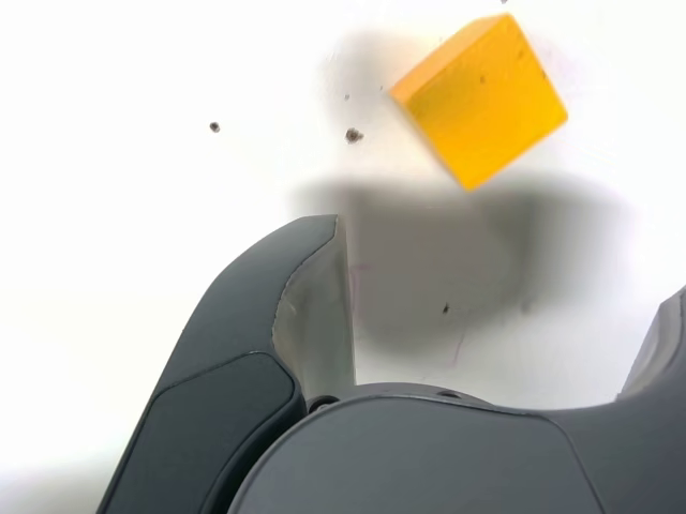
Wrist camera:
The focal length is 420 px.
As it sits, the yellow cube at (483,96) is 3.8 cm tall.
